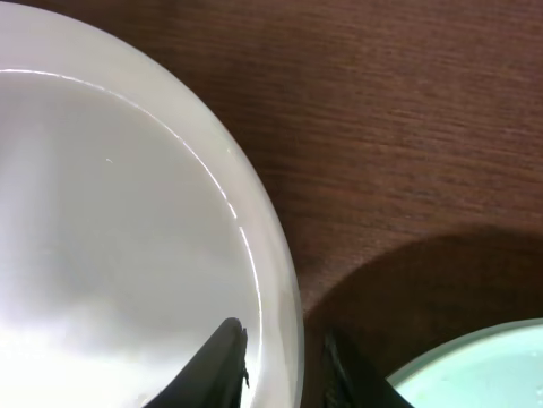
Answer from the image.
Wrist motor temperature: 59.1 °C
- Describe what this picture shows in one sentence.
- A close-up view shows a gripper's black fingertips at the rim of a shiny white plate, with part of a pale green dish at the lower right on a dark brown wood-grain surface.
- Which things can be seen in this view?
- A white plate, part of a pale green dish and two black gripper fingers on a dark wooden surface.
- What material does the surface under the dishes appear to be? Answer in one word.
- Wood
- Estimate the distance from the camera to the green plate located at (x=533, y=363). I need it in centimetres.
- 11.9 centimeters
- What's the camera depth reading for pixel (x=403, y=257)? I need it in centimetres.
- 13.0 centimeters
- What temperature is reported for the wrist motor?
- 59.1 °C
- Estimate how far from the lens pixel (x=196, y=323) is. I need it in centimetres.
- 12.0 centimeters
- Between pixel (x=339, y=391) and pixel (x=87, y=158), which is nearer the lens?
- pixel (x=339, y=391)
